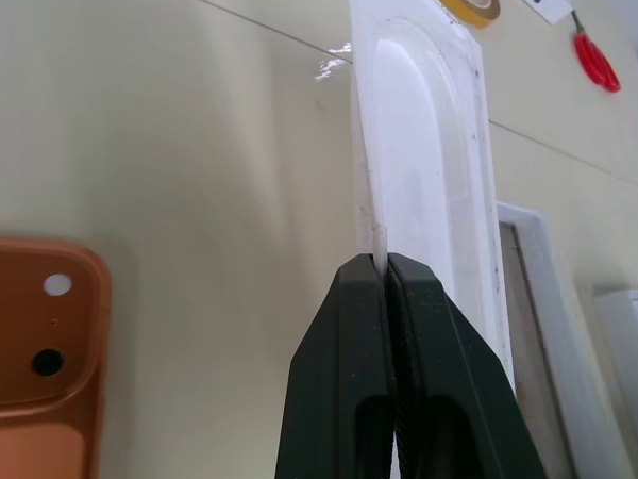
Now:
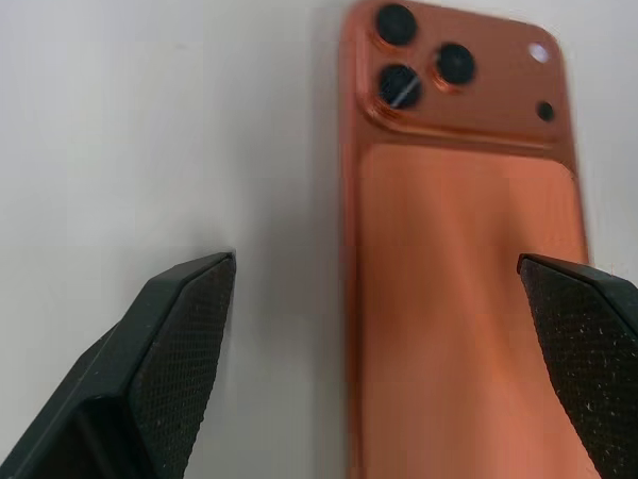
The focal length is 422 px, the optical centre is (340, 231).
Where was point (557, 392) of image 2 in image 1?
on the gripper
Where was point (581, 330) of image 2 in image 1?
on the gripper
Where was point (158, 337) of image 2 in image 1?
on the gripper
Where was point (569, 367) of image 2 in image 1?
on the gripper
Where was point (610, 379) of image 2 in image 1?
on the gripper
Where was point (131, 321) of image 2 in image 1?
on the gripper
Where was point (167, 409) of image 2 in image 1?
on the gripper
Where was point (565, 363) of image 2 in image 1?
on the gripper
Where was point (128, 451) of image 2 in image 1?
on the gripper
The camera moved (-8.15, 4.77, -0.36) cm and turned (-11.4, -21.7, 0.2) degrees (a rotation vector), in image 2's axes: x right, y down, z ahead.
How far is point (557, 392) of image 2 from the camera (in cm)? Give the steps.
Match in image 1: it moves with the camera, so can't triangulate
Depth ≈ 8.5 cm
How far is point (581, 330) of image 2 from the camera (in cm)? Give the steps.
Match in image 1: it moves with the camera, so can't triangulate
Depth ≈ 7.6 cm
